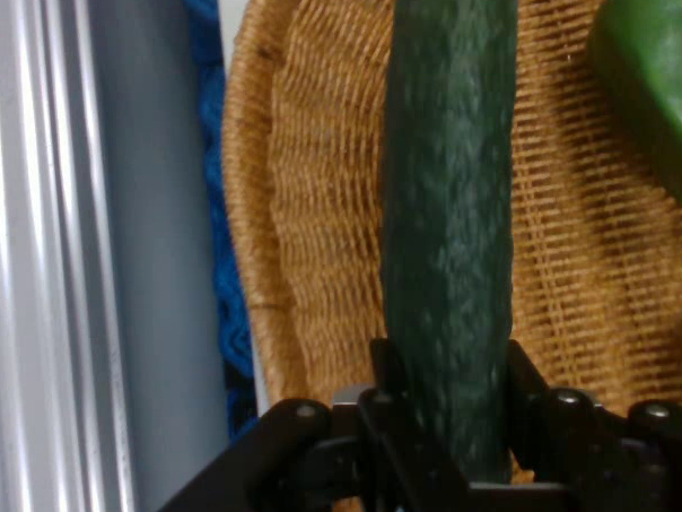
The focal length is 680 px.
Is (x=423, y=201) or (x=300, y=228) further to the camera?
(x=300, y=228)

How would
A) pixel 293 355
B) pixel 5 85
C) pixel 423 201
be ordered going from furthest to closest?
1. pixel 5 85
2. pixel 293 355
3. pixel 423 201

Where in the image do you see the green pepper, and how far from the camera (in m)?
[655, 78], 0.220 m

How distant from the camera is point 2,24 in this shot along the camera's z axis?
1.475 ft

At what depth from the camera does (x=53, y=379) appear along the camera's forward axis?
1.515 ft

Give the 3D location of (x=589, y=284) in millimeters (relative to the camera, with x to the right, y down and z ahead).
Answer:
(101, 11, 280)

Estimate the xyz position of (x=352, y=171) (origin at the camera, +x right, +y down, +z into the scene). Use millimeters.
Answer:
(5, -37, 296)

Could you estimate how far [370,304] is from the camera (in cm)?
28.9

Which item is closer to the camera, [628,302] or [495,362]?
[495,362]

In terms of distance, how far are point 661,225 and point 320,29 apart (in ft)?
0.513

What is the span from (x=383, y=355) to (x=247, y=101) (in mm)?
131

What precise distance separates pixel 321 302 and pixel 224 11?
0.545ft

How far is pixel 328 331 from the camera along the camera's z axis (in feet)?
0.898

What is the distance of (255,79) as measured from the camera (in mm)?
255

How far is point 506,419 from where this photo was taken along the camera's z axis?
15.7 cm

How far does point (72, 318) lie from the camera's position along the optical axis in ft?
1.548

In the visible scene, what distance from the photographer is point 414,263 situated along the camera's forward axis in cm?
15.3

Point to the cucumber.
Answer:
(452,209)

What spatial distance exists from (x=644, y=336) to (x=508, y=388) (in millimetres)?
144
